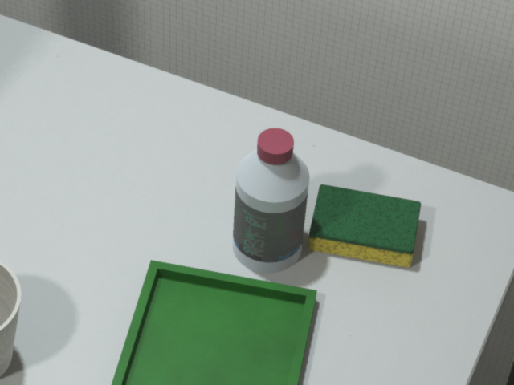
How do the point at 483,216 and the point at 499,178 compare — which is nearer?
the point at 483,216

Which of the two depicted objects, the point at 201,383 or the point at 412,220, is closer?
the point at 201,383

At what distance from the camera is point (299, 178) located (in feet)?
3.83

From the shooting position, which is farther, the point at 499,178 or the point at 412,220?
the point at 499,178

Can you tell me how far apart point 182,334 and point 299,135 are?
26.2 centimetres

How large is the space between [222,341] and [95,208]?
0.615 feet

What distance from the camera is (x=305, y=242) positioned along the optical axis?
4.124ft

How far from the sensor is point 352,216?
124.6 centimetres

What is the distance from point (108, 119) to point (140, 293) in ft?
0.74

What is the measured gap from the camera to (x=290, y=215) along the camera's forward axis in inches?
46.45

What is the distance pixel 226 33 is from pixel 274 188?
1.425 ft

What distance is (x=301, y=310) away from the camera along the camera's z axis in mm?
1203

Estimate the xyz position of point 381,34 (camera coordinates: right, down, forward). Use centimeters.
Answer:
(13.0, -16.5, 145.9)

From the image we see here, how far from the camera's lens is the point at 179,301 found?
3.946 ft

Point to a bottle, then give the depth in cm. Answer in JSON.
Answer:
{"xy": [270, 204], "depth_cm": 116.4}

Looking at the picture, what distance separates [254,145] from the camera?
1.33 meters

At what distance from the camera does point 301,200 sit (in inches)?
46.38

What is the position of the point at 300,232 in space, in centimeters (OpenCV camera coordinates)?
(3.8, 3.4, 121.5)
